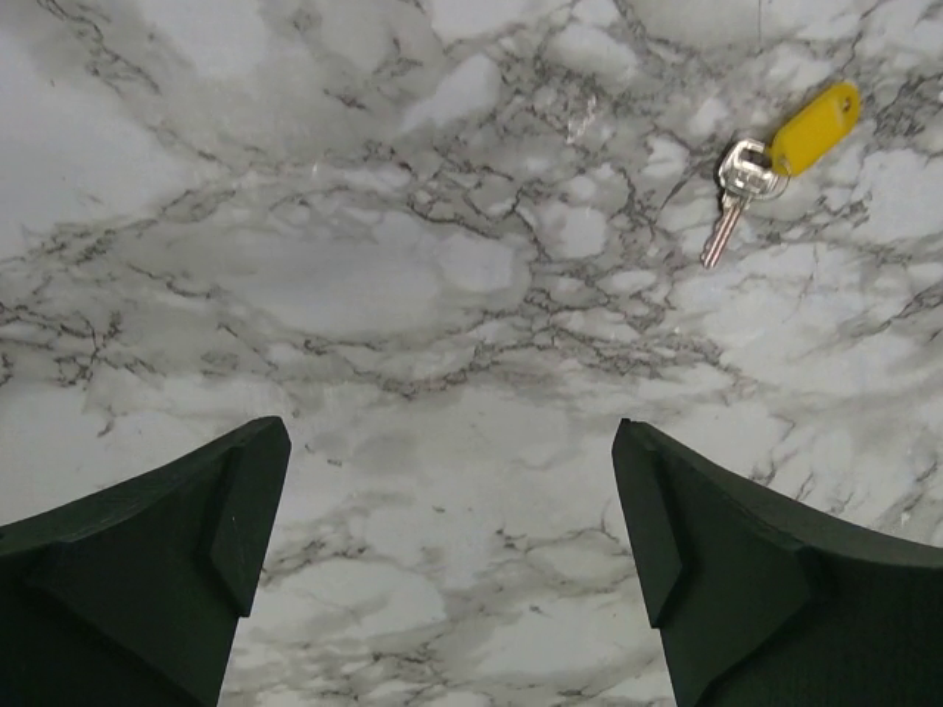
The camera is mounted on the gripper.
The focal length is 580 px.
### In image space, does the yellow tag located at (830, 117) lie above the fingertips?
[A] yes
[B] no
A

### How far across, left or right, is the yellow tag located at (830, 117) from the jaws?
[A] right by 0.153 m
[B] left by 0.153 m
A

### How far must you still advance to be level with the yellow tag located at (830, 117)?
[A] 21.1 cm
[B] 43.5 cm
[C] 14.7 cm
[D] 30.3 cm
C

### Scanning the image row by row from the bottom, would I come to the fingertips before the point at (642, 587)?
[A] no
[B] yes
A

